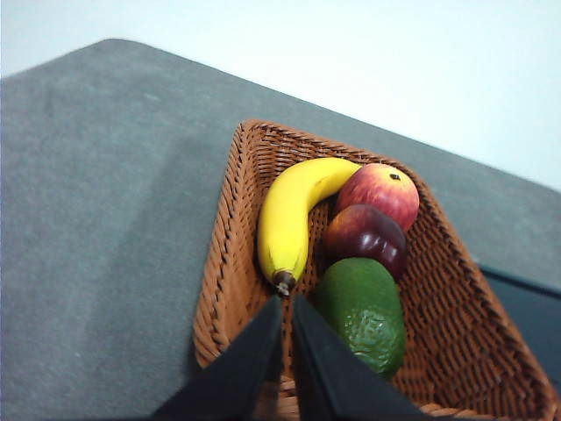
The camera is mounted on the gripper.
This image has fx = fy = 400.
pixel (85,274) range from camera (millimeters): 250
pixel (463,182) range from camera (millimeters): 641
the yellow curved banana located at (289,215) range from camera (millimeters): 292
